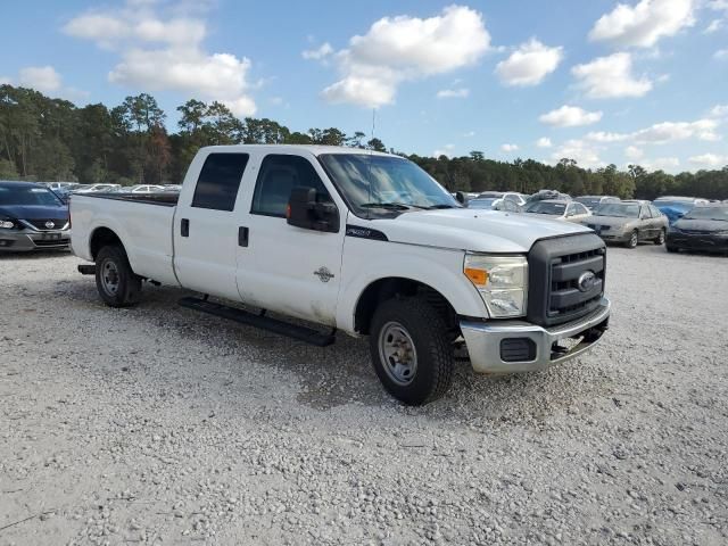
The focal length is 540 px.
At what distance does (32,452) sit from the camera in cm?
338

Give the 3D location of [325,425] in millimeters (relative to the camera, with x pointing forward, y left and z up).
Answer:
(3844, 271, -1088)

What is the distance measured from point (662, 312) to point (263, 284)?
229 inches

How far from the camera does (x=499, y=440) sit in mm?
3689

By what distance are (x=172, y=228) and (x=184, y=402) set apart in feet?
7.84

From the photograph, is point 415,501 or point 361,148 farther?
point 361,148

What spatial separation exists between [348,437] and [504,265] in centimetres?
158

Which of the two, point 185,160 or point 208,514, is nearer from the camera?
point 208,514

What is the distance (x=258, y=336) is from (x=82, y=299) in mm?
3179

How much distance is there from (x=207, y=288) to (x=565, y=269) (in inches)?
139

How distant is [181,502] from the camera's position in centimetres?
290

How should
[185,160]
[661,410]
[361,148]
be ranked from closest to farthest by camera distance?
[661,410] < [361,148] < [185,160]

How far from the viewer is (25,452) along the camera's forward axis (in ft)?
11.1

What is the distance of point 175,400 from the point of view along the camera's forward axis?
13.7ft

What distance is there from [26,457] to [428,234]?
2.94 meters

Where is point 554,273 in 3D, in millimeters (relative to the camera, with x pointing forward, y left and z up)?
(3820, -1346, -4)

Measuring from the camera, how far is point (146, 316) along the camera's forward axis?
6.60 m

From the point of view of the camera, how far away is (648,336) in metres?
6.34

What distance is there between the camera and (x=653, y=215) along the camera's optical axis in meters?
18.9

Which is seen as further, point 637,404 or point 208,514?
point 637,404

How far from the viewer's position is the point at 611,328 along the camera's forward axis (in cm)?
664

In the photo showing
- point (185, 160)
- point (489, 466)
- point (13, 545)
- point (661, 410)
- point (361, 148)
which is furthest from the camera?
point (185, 160)

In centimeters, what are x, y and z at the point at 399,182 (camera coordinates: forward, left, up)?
(500, -33, 84)
